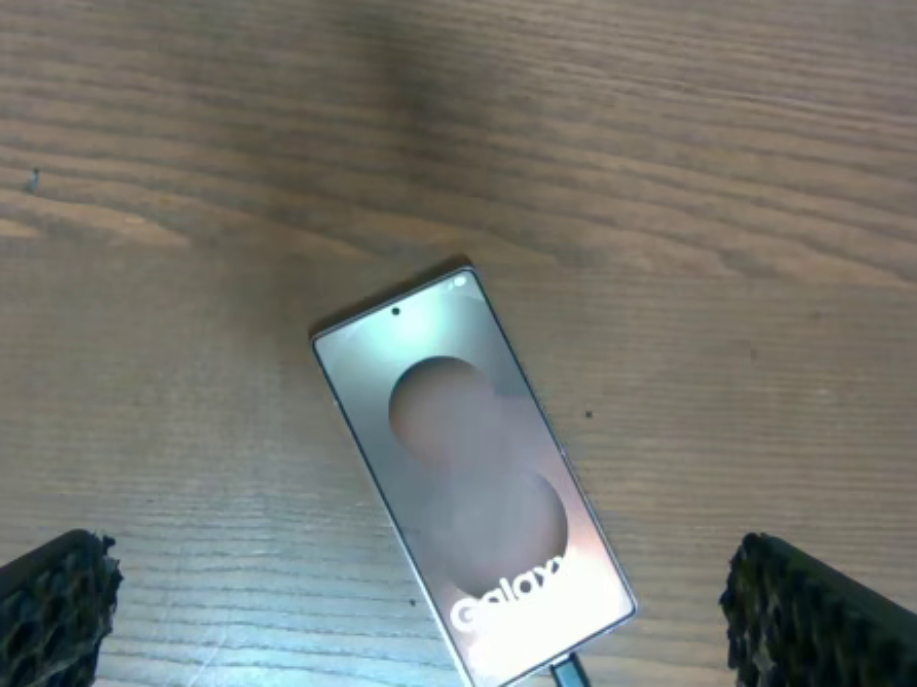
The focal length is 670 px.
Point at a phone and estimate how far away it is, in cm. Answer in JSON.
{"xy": [506, 546], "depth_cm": 27.2}
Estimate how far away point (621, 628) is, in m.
0.28
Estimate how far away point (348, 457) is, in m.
0.28
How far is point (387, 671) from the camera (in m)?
0.27
